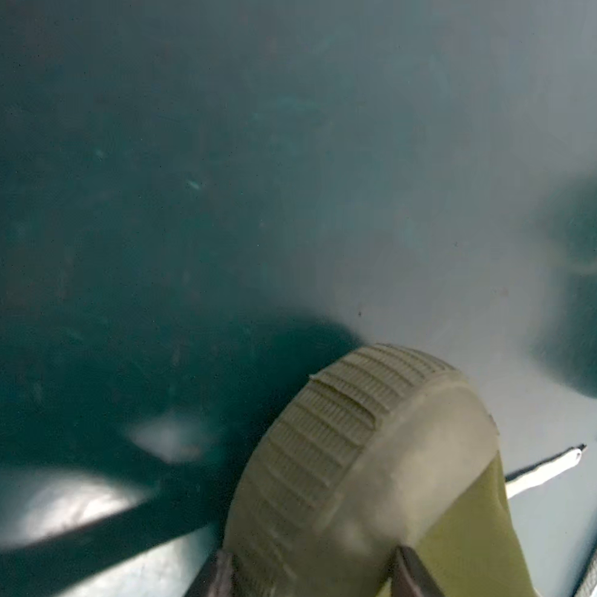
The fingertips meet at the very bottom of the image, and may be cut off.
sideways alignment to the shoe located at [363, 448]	Right: 1.1 centimetres
